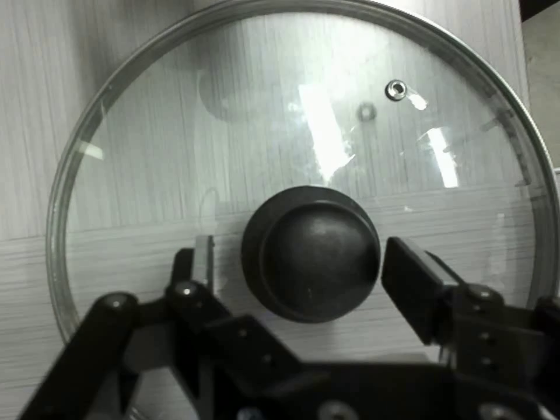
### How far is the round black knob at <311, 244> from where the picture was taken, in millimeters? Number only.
166

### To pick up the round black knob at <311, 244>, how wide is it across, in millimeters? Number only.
55

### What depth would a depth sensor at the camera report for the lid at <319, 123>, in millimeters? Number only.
216

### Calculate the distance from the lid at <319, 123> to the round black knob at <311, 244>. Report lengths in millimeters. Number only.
77

